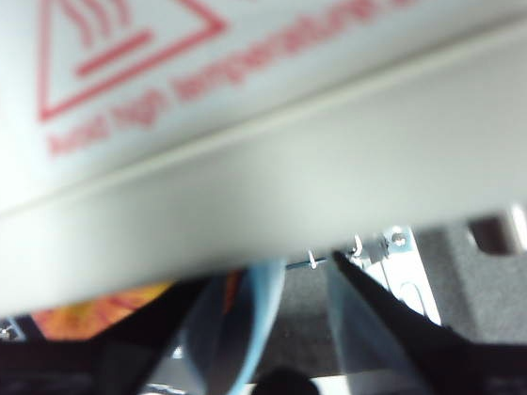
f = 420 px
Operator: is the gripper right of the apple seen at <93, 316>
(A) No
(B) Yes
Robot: (B)
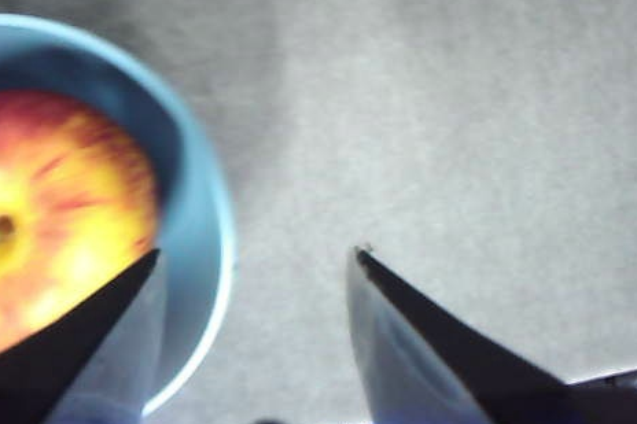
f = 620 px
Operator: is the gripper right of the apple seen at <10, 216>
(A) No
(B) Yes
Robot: (B)
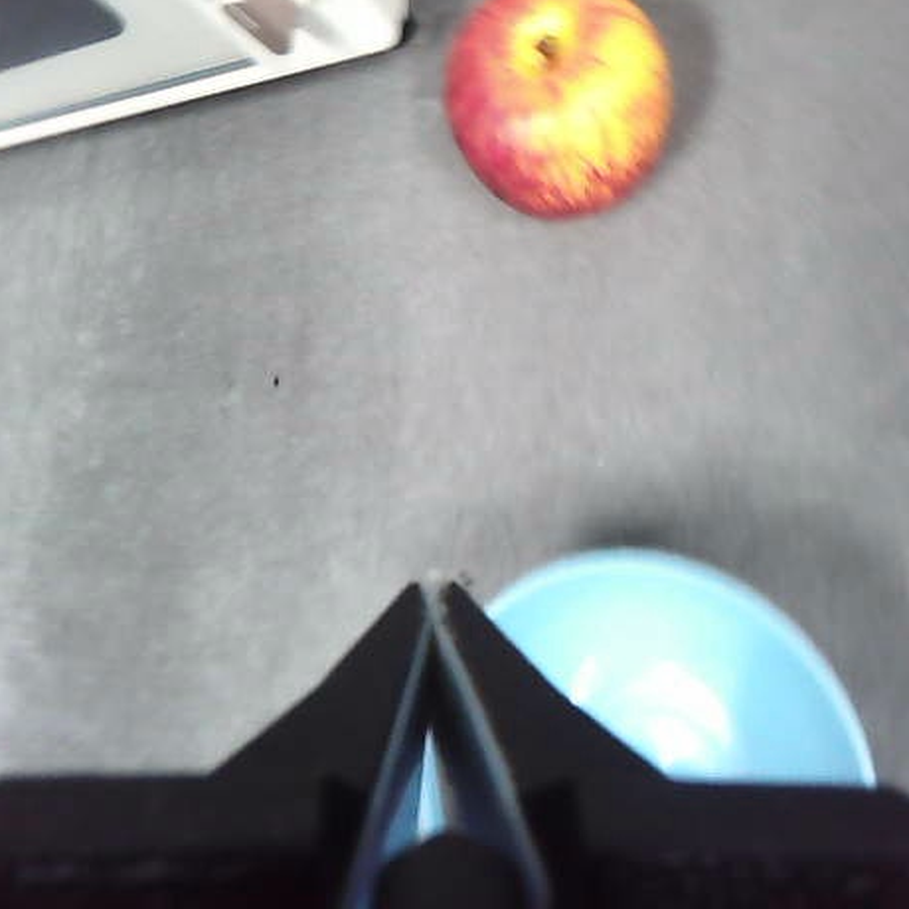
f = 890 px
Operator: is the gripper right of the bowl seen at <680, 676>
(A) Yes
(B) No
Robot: (B)
